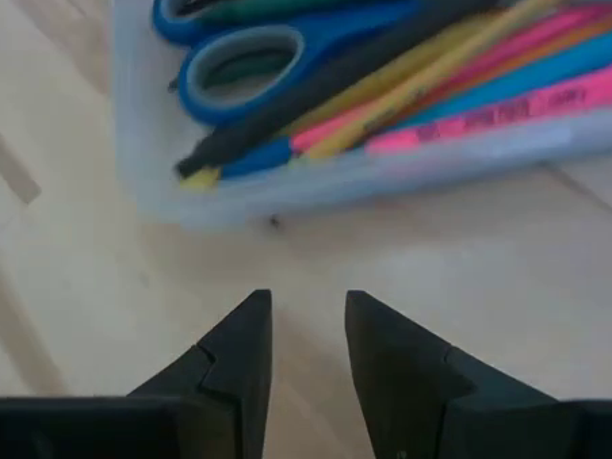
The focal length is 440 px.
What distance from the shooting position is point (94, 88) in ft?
0.586

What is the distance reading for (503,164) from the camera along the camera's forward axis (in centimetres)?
14.9

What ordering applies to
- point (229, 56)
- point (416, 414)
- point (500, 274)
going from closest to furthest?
point (416, 414)
point (500, 274)
point (229, 56)

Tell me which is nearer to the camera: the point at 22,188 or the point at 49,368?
the point at 49,368

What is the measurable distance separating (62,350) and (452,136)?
14.6 cm

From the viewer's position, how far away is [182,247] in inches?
5.99

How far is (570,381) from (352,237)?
0.073 meters

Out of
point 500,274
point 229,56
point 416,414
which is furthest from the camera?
point 229,56

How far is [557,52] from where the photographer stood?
148 mm

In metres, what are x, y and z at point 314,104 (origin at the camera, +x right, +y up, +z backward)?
(0.003, 0.041, -0.148)

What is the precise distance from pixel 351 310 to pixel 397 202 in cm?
6.0

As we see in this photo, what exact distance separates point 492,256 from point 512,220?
0.014m

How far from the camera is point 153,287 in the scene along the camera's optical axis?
14.8 centimetres

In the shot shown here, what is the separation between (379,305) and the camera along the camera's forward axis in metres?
0.097

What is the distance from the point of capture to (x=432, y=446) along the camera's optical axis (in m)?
0.064

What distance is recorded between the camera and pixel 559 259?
0.457 feet

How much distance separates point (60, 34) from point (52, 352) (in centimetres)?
14.2

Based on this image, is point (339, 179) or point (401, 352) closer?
point (401, 352)

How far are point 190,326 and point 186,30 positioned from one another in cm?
11.0

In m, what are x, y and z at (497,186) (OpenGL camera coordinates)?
(0.062, 0.014, -0.149)

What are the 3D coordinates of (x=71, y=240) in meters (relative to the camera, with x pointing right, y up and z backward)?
(-0.088, -0.004, -0.157)

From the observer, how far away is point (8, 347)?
0.146 metres

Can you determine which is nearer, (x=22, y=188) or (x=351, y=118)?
(x=351, y=118)
